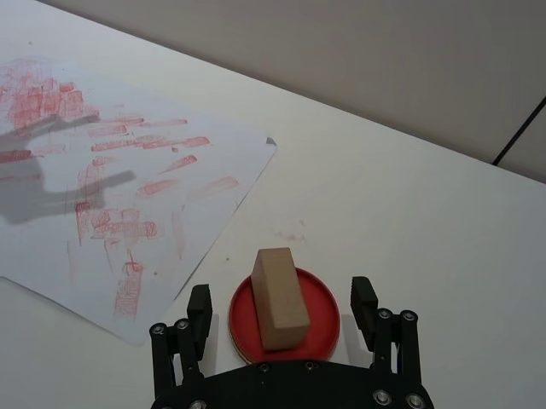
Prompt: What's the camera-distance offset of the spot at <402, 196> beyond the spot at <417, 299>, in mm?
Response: 63 millimeters

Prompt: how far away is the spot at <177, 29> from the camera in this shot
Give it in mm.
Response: 396 millimeters

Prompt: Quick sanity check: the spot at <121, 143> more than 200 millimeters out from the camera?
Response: yes

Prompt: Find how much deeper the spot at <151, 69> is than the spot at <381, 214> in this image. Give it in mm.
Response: 101 millimeters

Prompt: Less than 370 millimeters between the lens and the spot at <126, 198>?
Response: yes

